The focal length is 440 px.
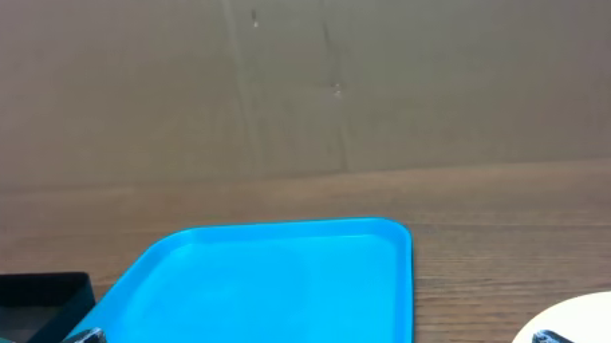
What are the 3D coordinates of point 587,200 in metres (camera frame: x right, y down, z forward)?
(0.302, 0.031, 0.453)

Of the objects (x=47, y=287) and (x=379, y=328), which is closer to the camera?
(x=379, y=328)

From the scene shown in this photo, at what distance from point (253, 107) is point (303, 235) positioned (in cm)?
24.6

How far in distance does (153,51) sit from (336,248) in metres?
0.431

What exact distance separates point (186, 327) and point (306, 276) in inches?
4.67

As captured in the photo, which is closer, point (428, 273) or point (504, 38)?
point (428, 273)

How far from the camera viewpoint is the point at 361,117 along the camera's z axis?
0.618m

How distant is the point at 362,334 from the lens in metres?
0.334

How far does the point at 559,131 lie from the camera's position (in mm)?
548

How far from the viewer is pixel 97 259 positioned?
54.4 cm

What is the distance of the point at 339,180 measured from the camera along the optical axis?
0.630 meters

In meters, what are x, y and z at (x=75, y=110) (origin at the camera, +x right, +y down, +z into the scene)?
(-0.395, -0.104, 0.761)

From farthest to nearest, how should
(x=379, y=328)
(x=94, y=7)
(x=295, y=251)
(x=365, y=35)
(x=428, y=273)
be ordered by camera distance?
(x=94, y=7)
(x=365, y=35)
(x=295, y=251)
(x=428, y=273)
(x=379, y=328)

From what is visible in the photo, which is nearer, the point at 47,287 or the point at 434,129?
the point at 47,287

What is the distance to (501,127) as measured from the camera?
56.7 cm

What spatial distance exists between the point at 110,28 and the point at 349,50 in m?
0.371

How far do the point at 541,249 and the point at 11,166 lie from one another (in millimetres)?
927

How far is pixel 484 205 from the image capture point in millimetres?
485

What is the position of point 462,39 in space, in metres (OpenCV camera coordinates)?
(0.196, -0.163, 0.542)

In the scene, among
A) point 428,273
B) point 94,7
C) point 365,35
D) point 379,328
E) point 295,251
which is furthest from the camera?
point 94,7

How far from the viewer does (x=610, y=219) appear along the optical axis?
0.414 m

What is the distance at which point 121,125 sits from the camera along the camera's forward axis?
744mm

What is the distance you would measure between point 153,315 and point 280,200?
24.3 cm
